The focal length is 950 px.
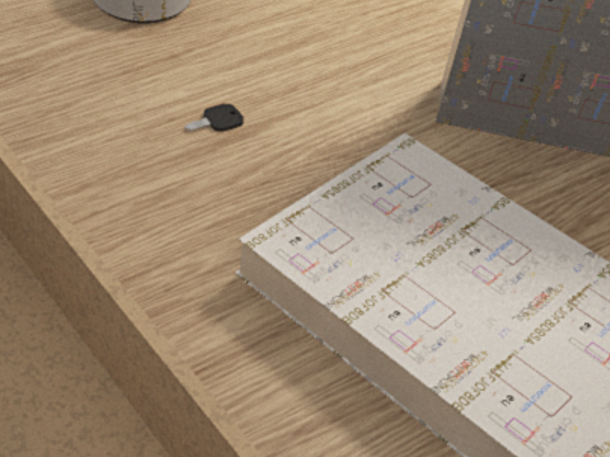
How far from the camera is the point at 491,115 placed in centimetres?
72.1

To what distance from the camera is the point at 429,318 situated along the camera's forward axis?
55.0 cm

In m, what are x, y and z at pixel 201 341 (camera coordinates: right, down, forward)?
(-0.061, 0.066, 0.555)

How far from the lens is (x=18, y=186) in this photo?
528 mm

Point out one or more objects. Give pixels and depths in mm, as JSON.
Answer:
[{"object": "book", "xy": [479, 320], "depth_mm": 554}]

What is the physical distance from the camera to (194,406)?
0.439m

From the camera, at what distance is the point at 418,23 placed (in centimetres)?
83.2

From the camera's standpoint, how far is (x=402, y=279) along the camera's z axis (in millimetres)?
569

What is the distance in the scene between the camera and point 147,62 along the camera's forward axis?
746 mm

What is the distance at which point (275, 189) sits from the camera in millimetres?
659
